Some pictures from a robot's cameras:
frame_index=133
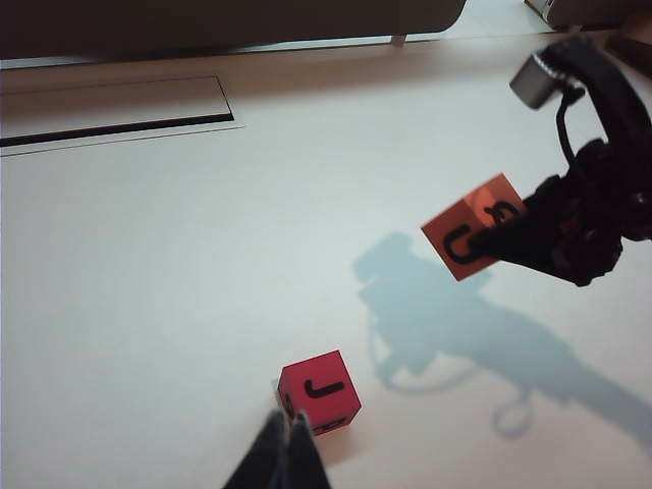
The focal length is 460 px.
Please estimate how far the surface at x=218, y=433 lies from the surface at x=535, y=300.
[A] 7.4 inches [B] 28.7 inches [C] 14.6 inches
C

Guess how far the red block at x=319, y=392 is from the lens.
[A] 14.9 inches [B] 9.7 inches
A

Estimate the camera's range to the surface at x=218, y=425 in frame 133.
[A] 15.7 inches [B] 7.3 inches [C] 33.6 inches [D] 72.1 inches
A

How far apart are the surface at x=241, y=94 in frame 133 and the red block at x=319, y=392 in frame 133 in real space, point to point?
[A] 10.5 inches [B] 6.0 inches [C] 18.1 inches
C

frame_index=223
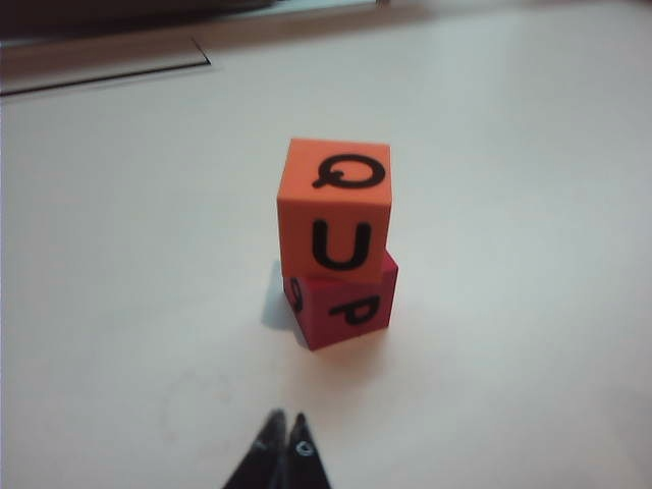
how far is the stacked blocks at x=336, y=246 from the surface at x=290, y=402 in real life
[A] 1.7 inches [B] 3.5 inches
B

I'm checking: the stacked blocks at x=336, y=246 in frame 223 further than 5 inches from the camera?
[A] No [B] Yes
B

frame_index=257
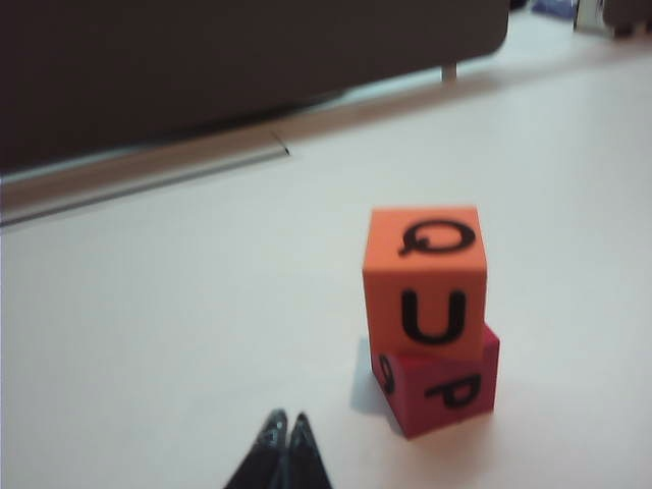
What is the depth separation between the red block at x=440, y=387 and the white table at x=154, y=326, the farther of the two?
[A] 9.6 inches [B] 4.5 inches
B

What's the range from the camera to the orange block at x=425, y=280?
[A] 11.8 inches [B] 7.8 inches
B

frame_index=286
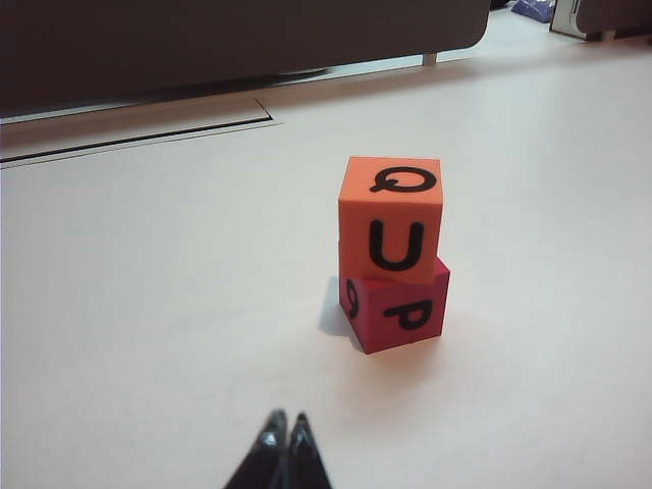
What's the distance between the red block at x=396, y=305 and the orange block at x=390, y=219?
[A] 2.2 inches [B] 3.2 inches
A

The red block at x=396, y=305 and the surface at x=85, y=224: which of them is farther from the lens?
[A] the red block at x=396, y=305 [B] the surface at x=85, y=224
B

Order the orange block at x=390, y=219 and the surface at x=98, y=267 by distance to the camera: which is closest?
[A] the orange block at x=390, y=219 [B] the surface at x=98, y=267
A

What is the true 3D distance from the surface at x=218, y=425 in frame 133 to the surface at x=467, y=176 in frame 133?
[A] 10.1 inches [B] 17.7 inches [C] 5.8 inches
B

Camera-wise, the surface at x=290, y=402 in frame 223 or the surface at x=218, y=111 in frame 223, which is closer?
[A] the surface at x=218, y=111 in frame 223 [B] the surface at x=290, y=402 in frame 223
B

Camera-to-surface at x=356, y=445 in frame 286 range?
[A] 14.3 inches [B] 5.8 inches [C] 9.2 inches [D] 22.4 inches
C

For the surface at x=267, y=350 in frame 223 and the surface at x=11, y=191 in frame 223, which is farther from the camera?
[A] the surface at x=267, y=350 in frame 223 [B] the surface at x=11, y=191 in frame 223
B

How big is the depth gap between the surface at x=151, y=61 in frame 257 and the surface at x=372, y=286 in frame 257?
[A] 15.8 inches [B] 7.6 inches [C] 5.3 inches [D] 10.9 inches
A

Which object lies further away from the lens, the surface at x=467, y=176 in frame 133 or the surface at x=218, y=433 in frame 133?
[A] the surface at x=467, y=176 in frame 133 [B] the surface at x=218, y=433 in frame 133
A

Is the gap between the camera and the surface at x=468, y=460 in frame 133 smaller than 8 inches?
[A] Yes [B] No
B

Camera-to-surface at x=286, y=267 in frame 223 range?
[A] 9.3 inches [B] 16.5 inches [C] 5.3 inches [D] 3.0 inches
A

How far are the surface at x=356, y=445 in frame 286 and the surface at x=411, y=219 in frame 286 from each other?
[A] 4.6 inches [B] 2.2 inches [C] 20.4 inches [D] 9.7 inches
A

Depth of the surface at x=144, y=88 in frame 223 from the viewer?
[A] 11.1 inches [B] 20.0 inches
B

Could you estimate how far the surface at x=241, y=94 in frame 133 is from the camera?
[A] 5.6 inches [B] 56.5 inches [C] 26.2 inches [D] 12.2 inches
C

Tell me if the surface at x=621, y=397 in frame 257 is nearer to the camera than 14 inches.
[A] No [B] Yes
B

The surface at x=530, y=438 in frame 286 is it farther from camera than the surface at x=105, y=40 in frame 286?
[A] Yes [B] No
B

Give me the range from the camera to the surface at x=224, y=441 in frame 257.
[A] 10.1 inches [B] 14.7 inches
A

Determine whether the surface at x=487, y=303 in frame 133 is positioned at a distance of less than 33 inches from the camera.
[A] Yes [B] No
A

